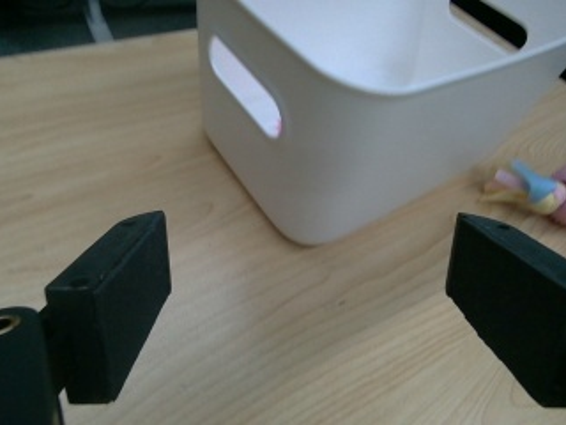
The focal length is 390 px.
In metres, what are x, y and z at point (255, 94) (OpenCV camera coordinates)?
(-0.026, -0.109, 0.355)

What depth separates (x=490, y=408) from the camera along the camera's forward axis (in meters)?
0.244

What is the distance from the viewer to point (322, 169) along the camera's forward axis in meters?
0.210

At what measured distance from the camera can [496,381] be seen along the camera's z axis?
10.04 inches

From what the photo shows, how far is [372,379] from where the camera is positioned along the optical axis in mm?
242

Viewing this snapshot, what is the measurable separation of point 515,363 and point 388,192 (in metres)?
0.197

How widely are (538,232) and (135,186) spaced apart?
345 mm

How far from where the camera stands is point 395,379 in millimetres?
244

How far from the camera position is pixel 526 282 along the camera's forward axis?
74mm

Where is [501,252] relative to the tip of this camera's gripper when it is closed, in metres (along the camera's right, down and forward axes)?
(0.039, 0.001, -0.034)

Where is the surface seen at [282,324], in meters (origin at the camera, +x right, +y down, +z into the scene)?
(-0.001, 0.074, 0.251)

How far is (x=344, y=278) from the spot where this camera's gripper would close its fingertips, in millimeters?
176

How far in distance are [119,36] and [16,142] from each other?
139.7cm

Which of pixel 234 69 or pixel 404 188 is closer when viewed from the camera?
pixel 404 188

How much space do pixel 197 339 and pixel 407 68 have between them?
1.152 feet

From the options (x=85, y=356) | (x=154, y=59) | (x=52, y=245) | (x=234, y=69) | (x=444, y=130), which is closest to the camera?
(x=85, y=356)

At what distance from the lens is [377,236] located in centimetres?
30.9

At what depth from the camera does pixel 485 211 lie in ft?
1.140

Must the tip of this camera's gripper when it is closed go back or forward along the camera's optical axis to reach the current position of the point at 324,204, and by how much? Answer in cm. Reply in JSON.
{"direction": "forward", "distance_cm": 12.4}

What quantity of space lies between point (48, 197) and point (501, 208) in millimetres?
378

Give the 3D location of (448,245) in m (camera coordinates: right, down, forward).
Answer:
(0.134, 0.027, 0.316)

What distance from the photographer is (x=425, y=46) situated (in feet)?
1.302

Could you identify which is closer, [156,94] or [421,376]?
[421,376]

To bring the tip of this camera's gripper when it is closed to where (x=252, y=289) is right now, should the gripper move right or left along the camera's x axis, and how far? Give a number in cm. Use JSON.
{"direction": "left", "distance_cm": 2.8}

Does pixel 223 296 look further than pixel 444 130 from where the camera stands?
Yes

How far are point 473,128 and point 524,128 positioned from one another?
22.9cm

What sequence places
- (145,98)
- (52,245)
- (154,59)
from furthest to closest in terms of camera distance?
(154,59) → (145,98) → (52,245)
